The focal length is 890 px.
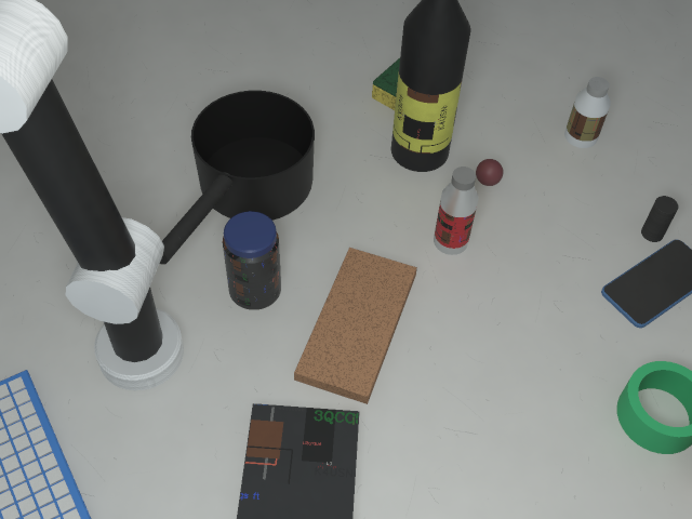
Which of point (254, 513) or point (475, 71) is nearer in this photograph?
point (254, 513)

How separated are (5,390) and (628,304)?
0.800 m

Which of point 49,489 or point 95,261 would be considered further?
point 49,489

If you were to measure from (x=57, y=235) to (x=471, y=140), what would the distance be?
62.5 centimetres

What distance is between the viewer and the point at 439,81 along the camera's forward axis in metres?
1.185

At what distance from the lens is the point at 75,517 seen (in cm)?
98.9

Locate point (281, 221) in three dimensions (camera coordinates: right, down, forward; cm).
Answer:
(-9.1, -5.4, 126.6)

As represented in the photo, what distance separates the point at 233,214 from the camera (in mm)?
1256

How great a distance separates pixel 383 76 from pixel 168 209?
39.8 cm

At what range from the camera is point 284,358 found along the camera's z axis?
3.724 ft

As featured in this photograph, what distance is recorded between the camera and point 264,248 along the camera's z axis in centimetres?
107.7

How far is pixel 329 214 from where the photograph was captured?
4.186ft

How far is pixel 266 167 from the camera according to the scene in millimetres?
1320

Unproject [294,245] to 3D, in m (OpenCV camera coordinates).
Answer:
(-0.071, -0.019, 1.241)

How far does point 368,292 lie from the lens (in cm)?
117.3

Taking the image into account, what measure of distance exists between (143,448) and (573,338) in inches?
22.04

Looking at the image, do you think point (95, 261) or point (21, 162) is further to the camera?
point (95, 261)
